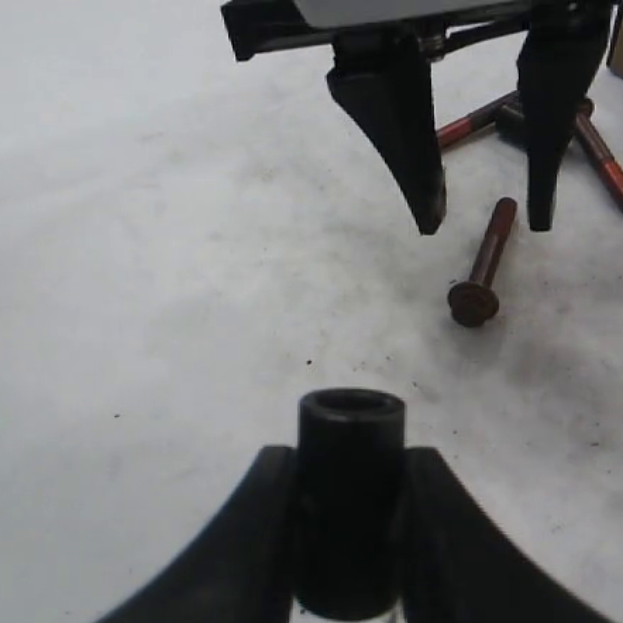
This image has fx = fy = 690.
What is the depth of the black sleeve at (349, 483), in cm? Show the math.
Actual size ≈ 3.7 cm
Edges: (347, 621), (352, 388)
Size in the image = √((352 - 347)² + (621 - 388)²) = 233 px
Depth = focal length × actual size / size in the image = 690 × 3.7 / 233 = 11.0 cm
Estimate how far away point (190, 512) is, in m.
0.239
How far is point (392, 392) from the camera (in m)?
0.265
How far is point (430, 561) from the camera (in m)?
0.090
